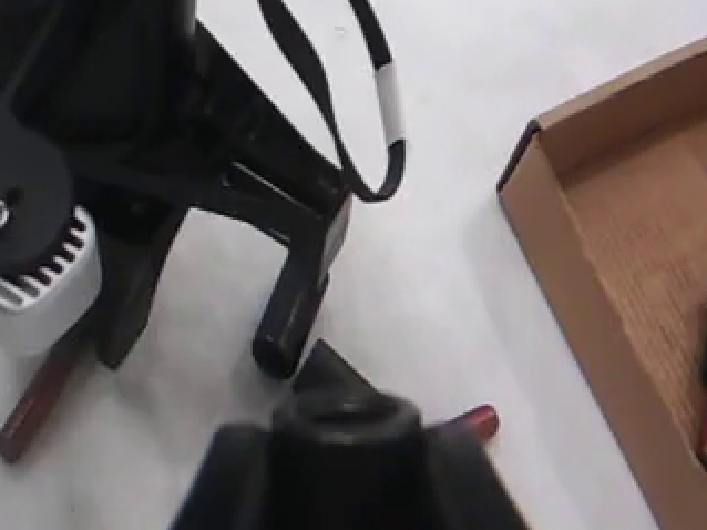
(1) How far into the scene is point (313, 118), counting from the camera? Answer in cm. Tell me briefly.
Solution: Point (313, 118) sits 40.6 cm from the camera.
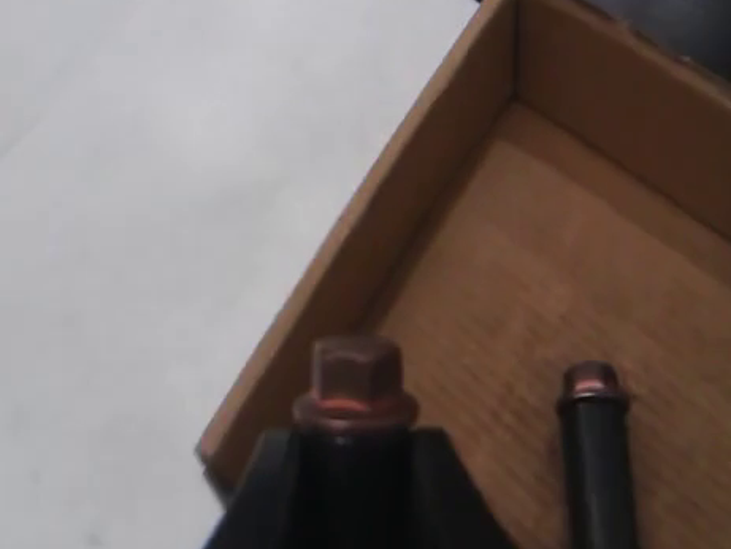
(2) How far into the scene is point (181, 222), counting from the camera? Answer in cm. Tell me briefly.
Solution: Point (181, 222) sits 23.7 cm from the camera.
